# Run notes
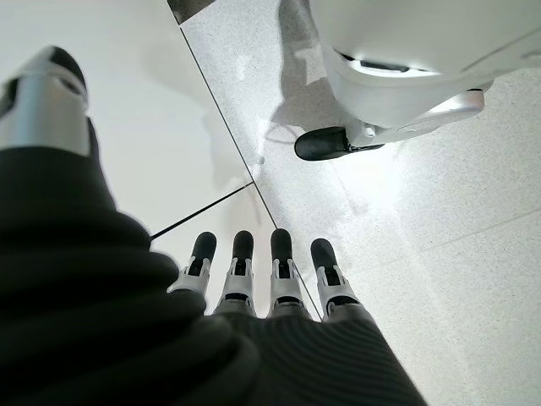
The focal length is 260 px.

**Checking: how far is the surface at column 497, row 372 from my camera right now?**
Around 59.1 centimetres.

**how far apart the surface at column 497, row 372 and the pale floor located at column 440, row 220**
Around 36.1 centimetres.

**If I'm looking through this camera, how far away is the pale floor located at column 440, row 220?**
Around 57.2 centimetres.

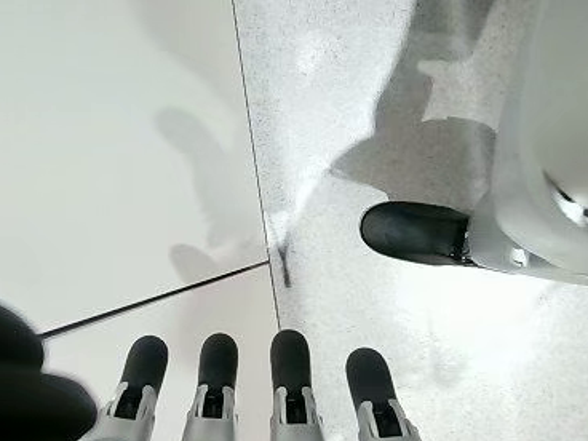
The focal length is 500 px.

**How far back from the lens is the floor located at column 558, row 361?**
Around 59.0 centimetres.

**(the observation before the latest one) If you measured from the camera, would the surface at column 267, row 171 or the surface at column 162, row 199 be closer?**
The surface at column 162, row 199.

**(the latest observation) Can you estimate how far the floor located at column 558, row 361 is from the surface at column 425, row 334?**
Around 13.9 centimetres.

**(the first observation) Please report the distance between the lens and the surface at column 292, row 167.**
Around 58.2 centimetres.

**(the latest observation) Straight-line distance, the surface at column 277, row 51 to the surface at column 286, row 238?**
Around 21.6 centimetres.

